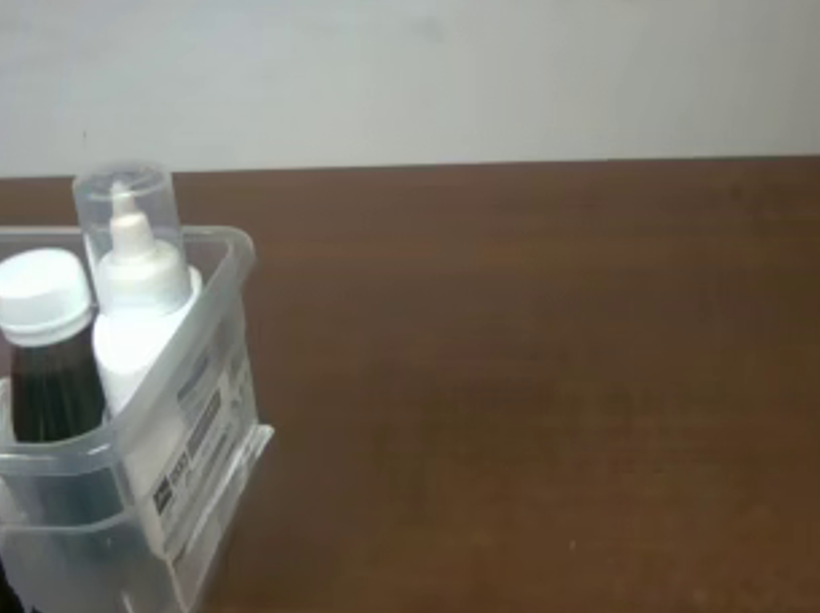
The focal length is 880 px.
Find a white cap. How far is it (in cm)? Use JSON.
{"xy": [38, 283], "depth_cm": 27.4}
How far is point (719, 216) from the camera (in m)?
0.522
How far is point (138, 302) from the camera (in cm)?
27.6
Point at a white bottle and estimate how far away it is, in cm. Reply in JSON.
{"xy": [146, 280], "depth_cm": 27.5}
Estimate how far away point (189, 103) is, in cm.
62.7
